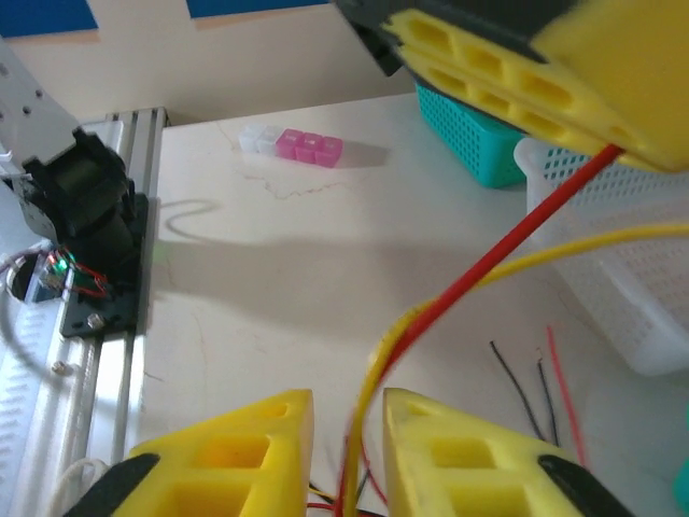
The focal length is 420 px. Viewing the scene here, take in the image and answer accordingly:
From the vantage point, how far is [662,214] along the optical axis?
0.49m

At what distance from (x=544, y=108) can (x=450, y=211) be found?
0.45 m

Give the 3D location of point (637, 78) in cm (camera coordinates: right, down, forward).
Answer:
(4.3, -2.7, 6.2)

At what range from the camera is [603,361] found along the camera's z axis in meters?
0.38

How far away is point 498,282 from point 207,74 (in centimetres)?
52.8

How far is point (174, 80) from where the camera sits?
2.118ft

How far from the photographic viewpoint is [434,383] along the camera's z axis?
37.1 cm

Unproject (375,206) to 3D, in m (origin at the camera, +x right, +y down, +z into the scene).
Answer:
(0.040, -0.064, 0.519)

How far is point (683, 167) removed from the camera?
73 millimetres

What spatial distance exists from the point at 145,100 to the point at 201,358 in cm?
46.7

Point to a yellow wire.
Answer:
[571, 250]

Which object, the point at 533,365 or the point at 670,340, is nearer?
the point at 670,340

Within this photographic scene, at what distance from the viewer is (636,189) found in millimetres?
493

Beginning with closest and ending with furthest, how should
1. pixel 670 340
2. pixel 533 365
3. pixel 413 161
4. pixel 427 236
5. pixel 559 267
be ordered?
pixel 670 340 < pixel 533 365 < pixel 559 267 < pixel 427 236 < pixel 413 161

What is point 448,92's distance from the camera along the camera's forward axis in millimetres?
94

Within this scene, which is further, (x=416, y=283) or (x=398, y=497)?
(x=416, y=283)

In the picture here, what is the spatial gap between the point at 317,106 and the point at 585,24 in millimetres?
717

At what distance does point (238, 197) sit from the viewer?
53.6cm
